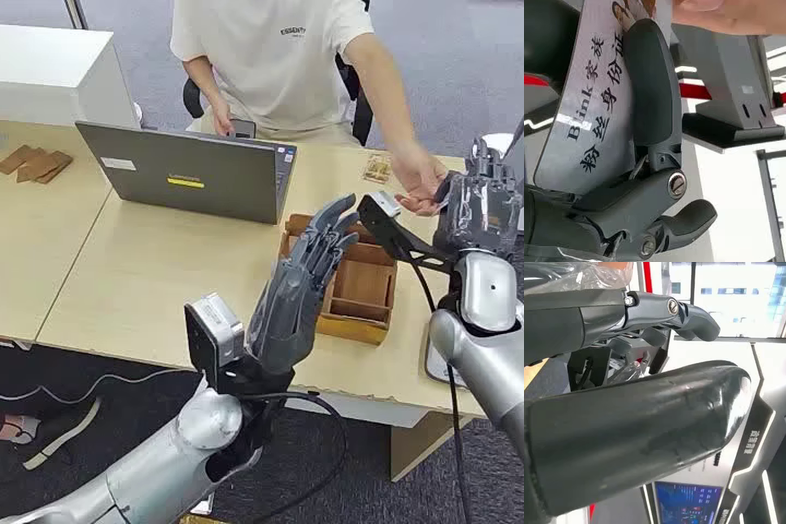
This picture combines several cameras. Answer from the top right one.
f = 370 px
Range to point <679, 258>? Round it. It's roughly 3.4 m from the lens.
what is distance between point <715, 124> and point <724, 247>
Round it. Roughly 2.4 m in a straight line.
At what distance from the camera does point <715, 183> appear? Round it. Around 3.4 m.
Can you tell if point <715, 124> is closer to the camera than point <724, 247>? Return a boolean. true
